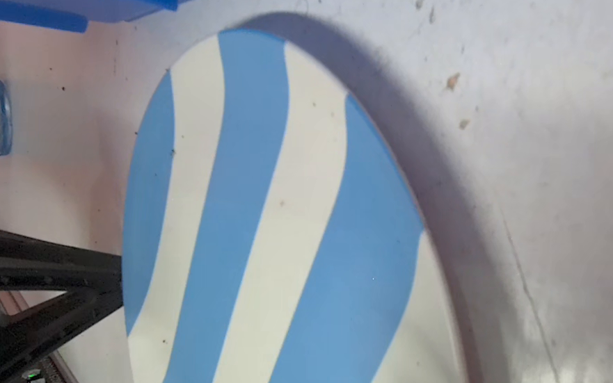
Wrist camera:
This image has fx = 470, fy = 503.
Q1. So how far away from us is the surface at 292,261 in this picture (centimeters)? No need to be exact. Leave out the unit.
A1. 14

Q2. So how far away from us is the surface at 512,311 in this picture (centimeters)? No need to be exact. Leave out the unit.
A2. 9

Q3. So how far away from us is the surface at 554,213 in this picture (centimeters)? No need to be exact. Leave out the unit.
A3. 8

